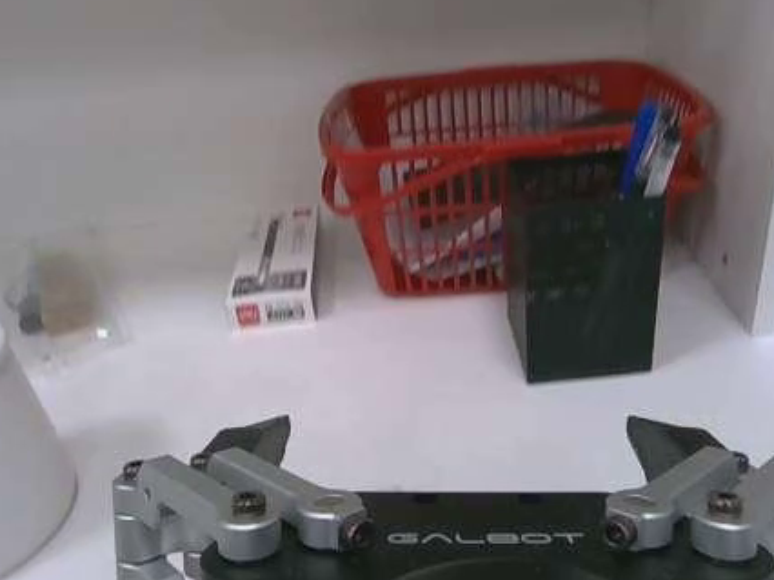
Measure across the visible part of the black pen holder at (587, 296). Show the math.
Real size ≈ 12.5 cm
Edge pixels: (581, 158), (591, 376)
Size in the image = √((591 − 581)² + (376 − 158)²) = 218 px
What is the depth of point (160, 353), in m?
0.462
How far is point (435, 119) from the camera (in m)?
0.587
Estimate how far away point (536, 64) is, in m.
0.569
